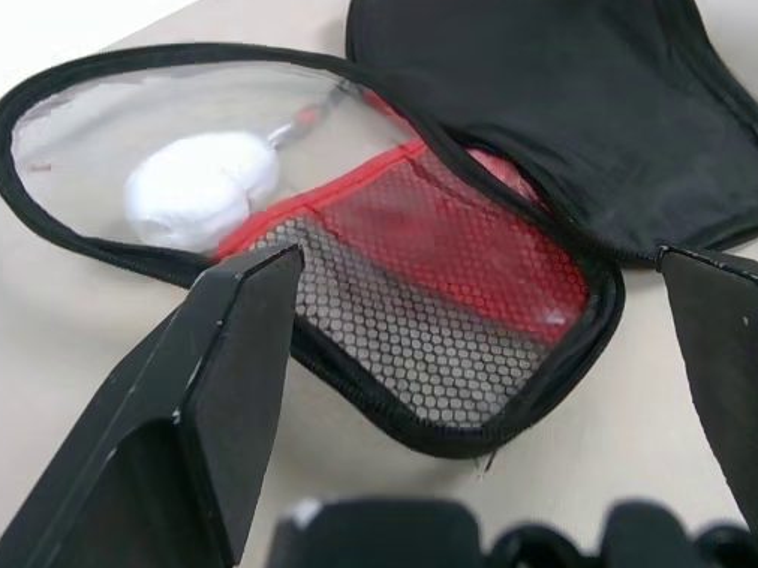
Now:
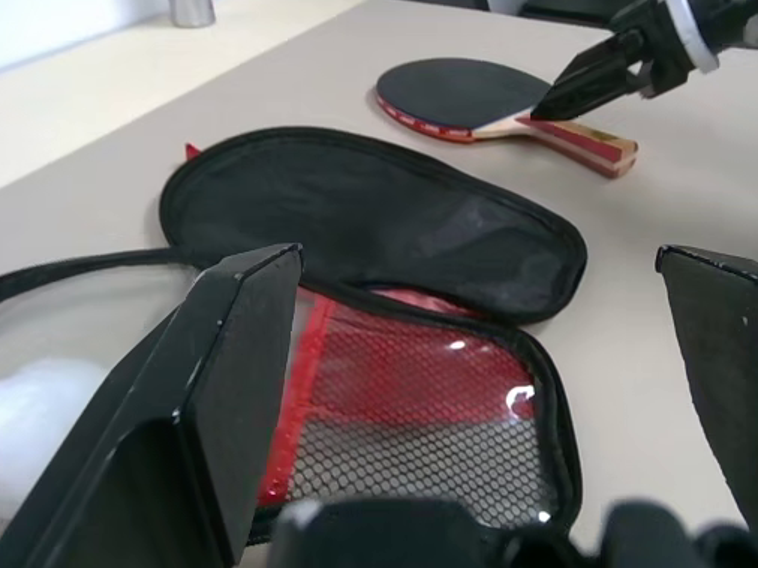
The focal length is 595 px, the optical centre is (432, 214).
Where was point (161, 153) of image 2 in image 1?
out of view
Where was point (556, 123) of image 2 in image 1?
out of view
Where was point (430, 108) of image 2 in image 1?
out of view
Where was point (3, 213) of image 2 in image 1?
[210, 15]
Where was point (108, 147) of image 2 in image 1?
out of view
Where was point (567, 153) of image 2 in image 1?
out of view
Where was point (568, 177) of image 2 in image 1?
out of view
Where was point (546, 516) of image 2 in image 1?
hidden
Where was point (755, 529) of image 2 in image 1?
on the gripper
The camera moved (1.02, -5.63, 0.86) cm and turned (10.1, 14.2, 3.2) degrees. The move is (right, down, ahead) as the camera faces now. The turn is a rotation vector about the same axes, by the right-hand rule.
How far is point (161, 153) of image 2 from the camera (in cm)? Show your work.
Same point in image 1: out of view, so can't triangulate
Depth ≈ 42.9 cm
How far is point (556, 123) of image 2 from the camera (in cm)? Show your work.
Same point in image 1: out of view, so can't triangulate
Depth ≈ 44.7 cm
